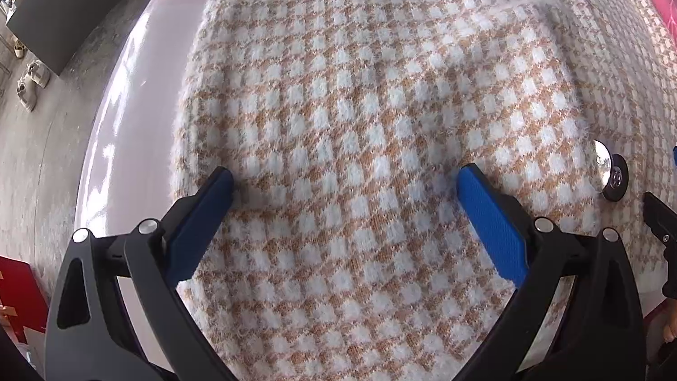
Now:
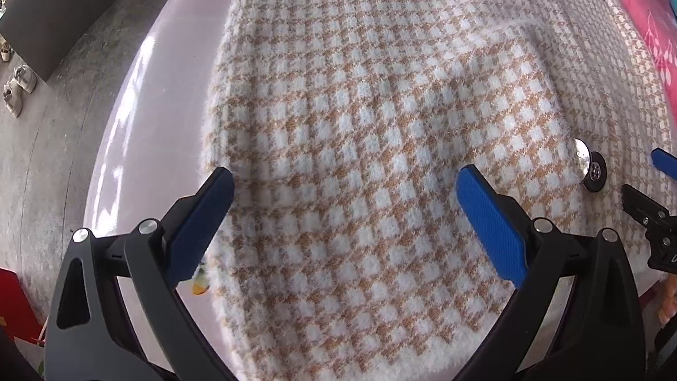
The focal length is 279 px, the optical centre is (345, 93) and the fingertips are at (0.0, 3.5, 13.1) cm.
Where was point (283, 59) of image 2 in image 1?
[259, 45]
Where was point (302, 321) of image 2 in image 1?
[268, 331]
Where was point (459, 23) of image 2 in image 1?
[463, 1]
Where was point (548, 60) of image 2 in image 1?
[566, 45]
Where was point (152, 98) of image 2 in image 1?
[137, 89]
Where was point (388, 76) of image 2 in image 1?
[374, 63]
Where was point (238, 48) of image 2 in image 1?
[214, 34]
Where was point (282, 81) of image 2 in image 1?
[256, 70]
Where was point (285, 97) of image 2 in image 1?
[258, 88]
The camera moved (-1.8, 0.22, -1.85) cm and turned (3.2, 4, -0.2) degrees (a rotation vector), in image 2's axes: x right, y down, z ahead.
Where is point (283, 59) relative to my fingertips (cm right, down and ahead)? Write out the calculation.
In image 1: (259, 45)
Lens distortion: small
With the camera's turn undone = (259, 45) rotated by (-3.2, -4, 0.2) degrees = (238, 60)
Parallax in x = 238 - 283 = -45 px
Pixels from centre = 238 - 345 = -107 px
Depth = (focal length * move right - pixels from centre * move ahead) / parallax = (279 * (-1.8) - (-107) * (-1.85)) / (-45) = (-502.2 - 197.95) / (-45) = -700.15 / (-45) = 15.6 cm
Right of the camera ~ -3.6 cm
Down from the camera ~ -2.0 cm
From the fingertips = (right, down, depth) - fingertips = (-3.6, -2.0, 15.6) - (0.0, 3.5, 13.1) = (-3.6, -5.5, 2.5) cm
Between the fingers? no
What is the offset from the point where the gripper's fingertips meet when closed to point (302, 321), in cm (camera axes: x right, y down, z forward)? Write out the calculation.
In image 1: (268, 331)
Lens distortion: too large to triangulate
Depth by eye ~ 8.8 cm
Right of the camera ~ -1.9 cm
Down from the camera ~ 9.6 cm
From the fingertips = (right, down, depth) - fingertips = (-1.9, 9.6, 8.8) - (0.0, 3.5, 13.1) = (-1.9, 6.1, -4.3) cm
Between the fingers? no
